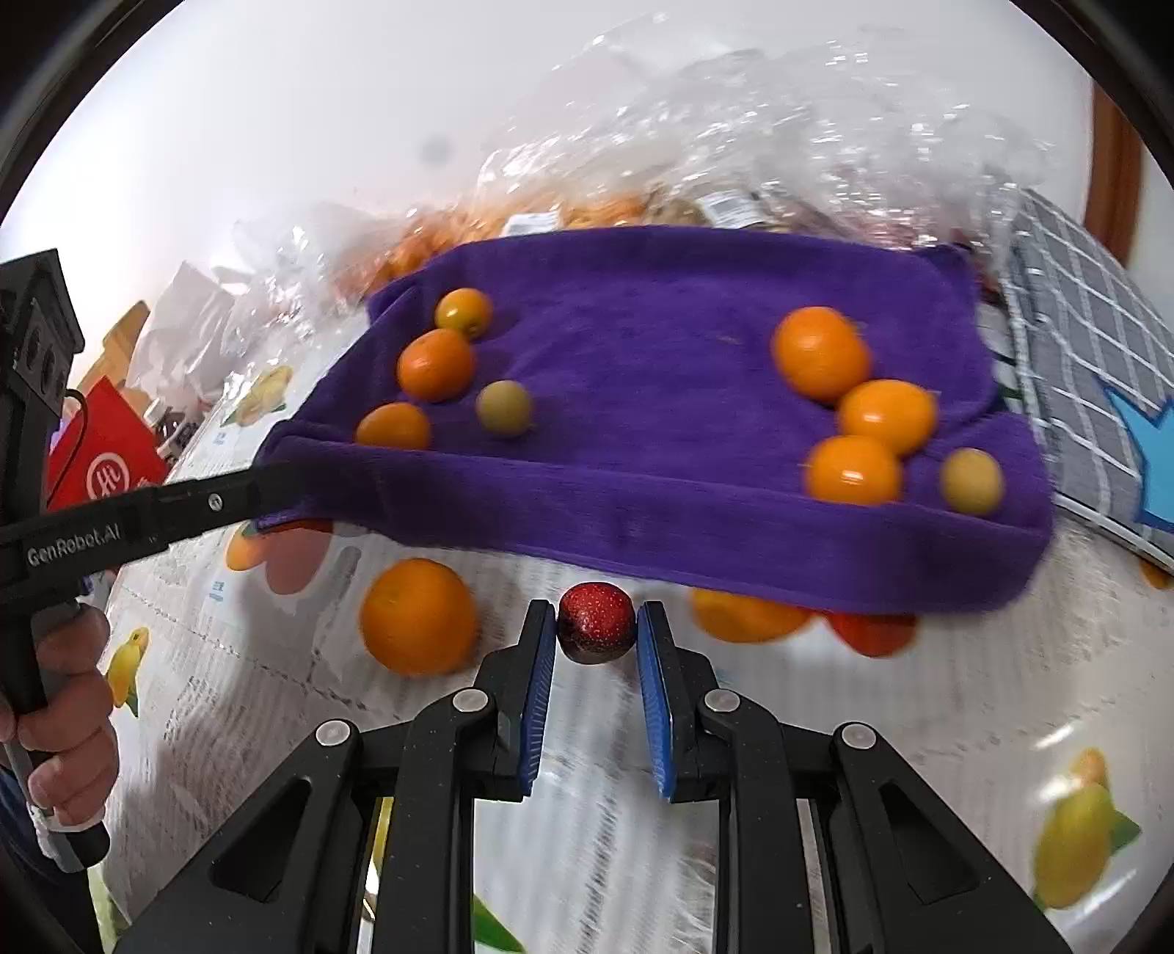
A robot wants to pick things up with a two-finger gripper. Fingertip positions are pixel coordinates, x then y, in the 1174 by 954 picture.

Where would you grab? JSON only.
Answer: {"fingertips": [[466, 431], [558, 415]]}

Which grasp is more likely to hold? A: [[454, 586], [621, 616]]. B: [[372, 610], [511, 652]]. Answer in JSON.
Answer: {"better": "B", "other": "finger_hits_object"}

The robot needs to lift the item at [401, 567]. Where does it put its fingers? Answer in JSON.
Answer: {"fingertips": [[382, 699], [485, 562]]}

